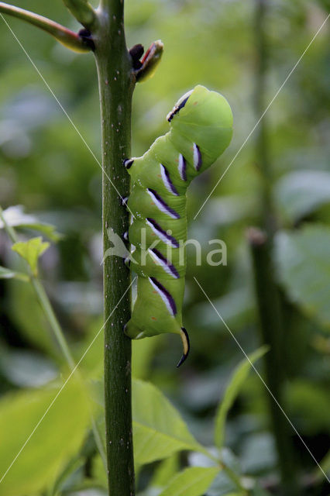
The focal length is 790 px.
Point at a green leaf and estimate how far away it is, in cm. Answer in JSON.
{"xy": [234, 393], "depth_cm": 22.6}
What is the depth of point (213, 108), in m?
0.23
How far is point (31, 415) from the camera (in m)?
0.14
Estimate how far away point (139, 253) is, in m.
0.22
